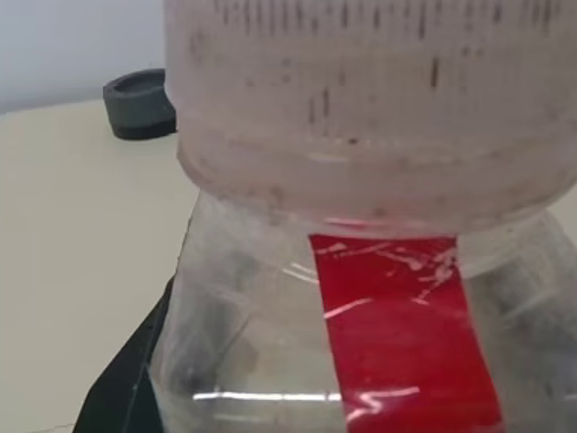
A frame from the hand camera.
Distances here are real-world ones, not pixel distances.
Query: how far apart point x=144, y=389 and point x=161, y=400
Result: The direct distance between point x=144, y=389 and point x=161, y=400 works out to 4 mm.
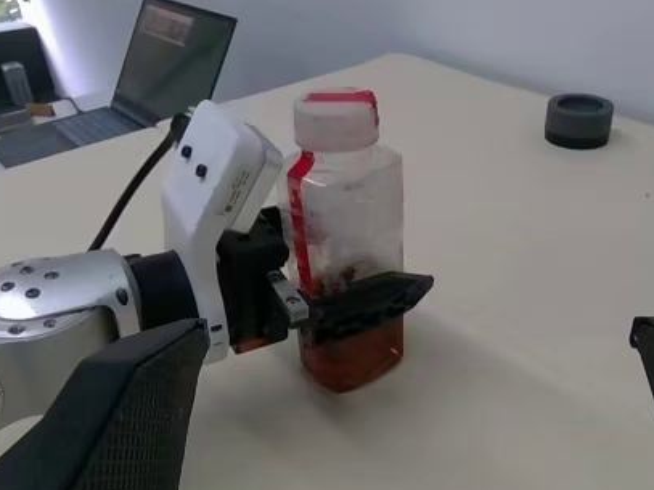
Query: how far apart the little reddish-brown drink at x=352, y=354 and point x=129, y=481
Result: The direct distance between the little reddish-brown drink at x=352, y=354 and point x=129, y=481 works out to 280 mm.
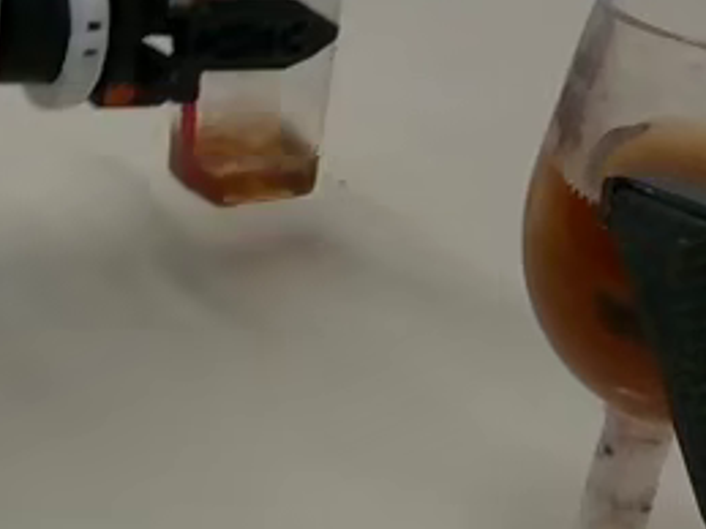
Query: how far apart point x=353, y=279 and the little amber drink at x=241, y=170
Result: The direct distance between point x=353, y=279 and the little amber drink at x=241, y=170 works out to 59 mm.
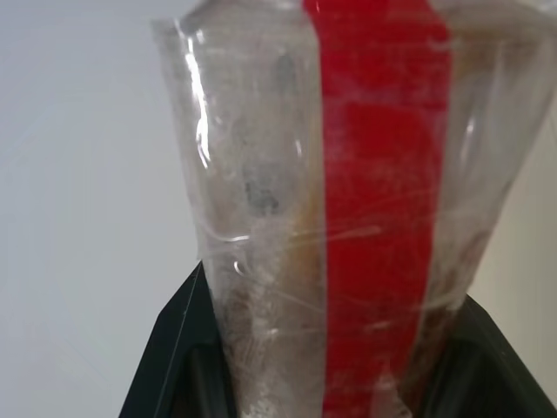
Query: how far apart point x=239, y=388 and point x=439, y=381
Result: The direct distance between point x=239, y=388 and point x=439, y=381 works out to 40 mm.
